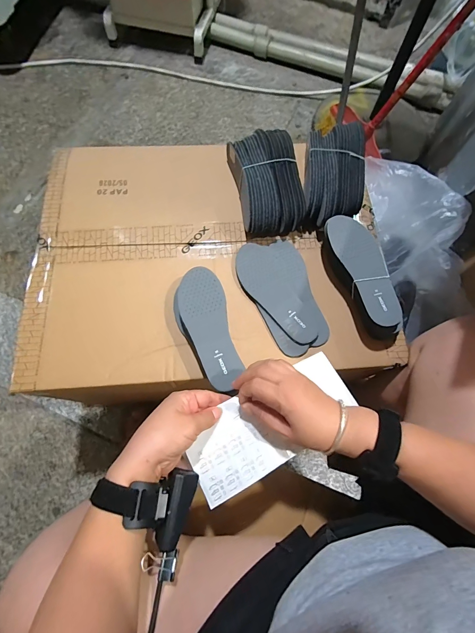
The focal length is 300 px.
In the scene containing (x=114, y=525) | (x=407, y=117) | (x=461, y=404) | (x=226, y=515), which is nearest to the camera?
(x=114, y=525)

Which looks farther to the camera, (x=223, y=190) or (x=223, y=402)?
(x=223, y=190)

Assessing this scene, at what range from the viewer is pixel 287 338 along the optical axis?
1.538 ft

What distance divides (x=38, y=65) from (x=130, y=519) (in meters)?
1.717

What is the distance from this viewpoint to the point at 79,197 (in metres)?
0.547

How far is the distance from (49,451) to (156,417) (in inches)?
23.04

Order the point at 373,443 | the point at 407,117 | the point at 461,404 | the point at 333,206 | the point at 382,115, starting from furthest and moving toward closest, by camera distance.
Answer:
the point at 407,117
the point at 382,115
the point at 333,206
the point at 461,404
the point at 373,443

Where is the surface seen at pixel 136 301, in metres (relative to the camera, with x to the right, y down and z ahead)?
(-0.168, -0.025, 0.495)

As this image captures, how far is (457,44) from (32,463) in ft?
6.292

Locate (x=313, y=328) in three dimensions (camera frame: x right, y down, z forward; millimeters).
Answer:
(120, 19, 471)

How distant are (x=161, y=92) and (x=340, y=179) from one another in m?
1.065

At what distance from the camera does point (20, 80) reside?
45.32 inches

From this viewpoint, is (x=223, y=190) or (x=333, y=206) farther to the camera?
(x=223, y=190)

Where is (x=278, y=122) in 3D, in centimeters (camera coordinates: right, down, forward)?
(15.9, -75.0, 115.1)

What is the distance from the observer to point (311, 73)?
1.256 m

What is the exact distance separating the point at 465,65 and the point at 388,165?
0.862 m

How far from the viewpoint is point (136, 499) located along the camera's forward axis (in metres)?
0.260

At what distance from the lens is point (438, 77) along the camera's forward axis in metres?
1.197

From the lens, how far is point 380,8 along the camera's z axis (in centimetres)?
150.8

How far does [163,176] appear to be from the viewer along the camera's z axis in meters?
0.574

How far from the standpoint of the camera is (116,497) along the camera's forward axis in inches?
10.15

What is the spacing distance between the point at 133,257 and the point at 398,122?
1160mm

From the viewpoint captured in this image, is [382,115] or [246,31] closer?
[382,115]
